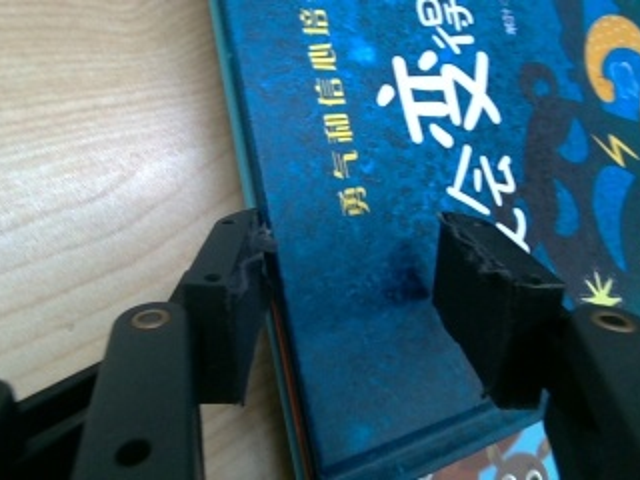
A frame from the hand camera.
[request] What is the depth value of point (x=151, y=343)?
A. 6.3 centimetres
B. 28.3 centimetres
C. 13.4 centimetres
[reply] A
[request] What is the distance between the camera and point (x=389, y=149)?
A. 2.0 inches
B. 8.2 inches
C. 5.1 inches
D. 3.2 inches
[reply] C
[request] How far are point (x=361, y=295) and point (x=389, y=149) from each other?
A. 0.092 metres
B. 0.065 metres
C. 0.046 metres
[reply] C
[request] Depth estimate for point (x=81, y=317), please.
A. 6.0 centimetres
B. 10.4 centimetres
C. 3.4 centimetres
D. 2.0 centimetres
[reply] B
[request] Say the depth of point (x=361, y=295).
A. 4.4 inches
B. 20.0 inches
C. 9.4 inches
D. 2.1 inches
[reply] A
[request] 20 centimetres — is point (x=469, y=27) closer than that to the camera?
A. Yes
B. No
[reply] A
